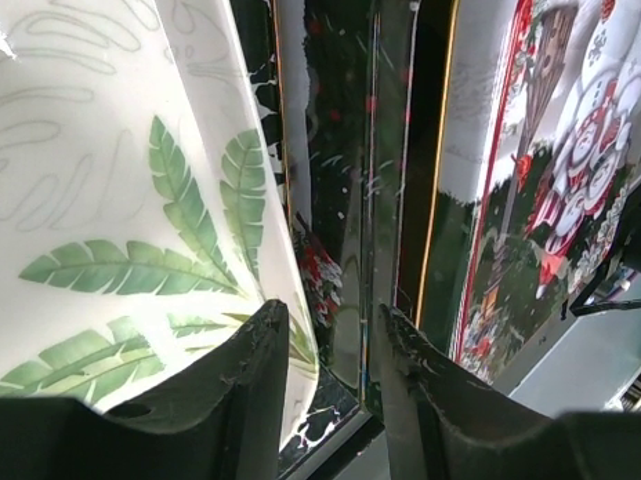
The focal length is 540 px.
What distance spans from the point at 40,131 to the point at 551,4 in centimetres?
12.8

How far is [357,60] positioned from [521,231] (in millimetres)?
85

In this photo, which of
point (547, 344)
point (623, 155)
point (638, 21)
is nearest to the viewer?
point (638, 21)

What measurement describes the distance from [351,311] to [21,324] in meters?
0.101

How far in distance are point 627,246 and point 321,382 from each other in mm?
328

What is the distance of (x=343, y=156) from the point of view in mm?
161

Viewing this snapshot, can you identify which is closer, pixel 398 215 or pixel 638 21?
pixel 398 215

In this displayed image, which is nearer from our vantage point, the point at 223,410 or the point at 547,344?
the point at 223,410

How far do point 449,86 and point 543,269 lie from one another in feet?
0.390

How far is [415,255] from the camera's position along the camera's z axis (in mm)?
162

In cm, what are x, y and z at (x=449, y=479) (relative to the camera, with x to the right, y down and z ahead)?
(1.3, 2.4, 5.2)

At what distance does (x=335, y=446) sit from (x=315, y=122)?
216 mm

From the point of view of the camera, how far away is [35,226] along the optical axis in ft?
0.450

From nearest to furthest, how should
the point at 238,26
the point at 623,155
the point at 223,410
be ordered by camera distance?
the point at 223,410
the point at 238,26
the point at 623,155

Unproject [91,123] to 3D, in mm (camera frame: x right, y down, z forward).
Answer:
(-57, -29, 136)

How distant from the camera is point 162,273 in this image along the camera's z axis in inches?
6.65

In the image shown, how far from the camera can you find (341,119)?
15.4 cm

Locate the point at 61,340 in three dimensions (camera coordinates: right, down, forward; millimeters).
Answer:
(-74, 29, 155)

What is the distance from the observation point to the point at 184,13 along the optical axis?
0.436 ft

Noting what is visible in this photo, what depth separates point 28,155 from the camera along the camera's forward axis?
12.9cm

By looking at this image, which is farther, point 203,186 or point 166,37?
point 203,186

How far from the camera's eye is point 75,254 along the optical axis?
0.147 m

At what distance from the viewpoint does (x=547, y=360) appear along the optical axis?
49.4 centimetres
